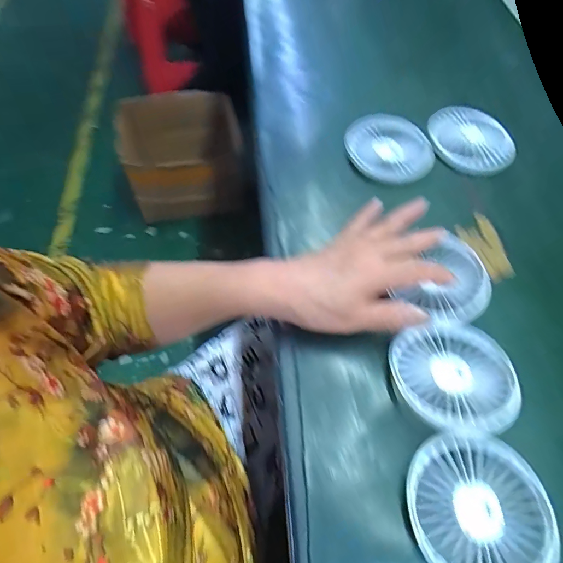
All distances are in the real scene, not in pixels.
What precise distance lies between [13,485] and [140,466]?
59 mm

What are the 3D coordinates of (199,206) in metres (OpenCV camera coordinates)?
(-0.265, -0.244, 1.202)

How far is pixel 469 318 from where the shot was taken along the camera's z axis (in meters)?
0.304

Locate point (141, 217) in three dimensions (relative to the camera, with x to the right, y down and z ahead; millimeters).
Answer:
(-461, -209, 1217)

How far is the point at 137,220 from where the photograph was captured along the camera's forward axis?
1224 millimetres

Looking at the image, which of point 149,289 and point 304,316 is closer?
point 304,316

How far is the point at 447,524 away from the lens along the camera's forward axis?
24.0cm

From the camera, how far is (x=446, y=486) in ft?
0.818

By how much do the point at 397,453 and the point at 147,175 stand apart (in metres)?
0.945

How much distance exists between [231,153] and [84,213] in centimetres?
51.3

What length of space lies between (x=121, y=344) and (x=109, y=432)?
0.430 feet

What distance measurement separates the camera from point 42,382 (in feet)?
0.597

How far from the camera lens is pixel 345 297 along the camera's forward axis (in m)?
0.278

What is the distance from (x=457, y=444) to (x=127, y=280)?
28.3cm

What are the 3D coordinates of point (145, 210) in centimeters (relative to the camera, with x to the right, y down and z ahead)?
(-43.0, -22.6, 117.2)

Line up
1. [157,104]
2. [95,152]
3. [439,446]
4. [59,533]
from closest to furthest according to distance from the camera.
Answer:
[59,533] < [439,446] < [157,104] < [95,152]

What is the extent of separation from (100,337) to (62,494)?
0.400 feet

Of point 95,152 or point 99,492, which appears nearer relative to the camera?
point 99,492

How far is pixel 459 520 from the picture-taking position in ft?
0.788

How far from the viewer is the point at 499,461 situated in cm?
25.6

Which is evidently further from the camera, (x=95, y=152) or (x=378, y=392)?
(x=95, y=152)

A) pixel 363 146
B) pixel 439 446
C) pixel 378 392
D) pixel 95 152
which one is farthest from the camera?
pixel 95 152

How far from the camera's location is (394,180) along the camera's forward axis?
1.290 ft
